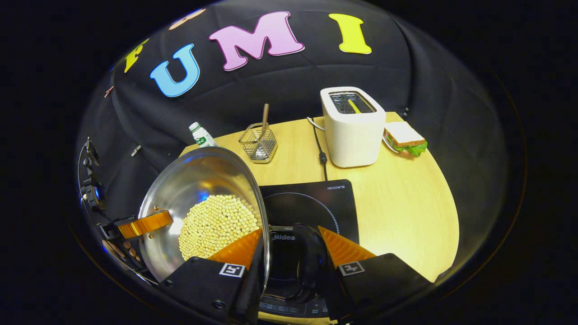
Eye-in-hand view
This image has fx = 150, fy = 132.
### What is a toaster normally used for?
Browning slices of bread

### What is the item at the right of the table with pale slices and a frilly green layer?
A sandwich

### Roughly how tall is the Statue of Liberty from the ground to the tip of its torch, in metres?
About 93 metres

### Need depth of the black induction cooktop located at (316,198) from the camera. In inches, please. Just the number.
10.8

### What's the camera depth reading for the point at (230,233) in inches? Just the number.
6.1

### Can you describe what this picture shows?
A wide-angle view from a gripper shows a metal bowl of small pale pellets beside a black cooktop on a wooden table, with a white appliance, a sandwich and colourful letters on a dark backdrop.

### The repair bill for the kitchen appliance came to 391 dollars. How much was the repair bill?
391 dollars

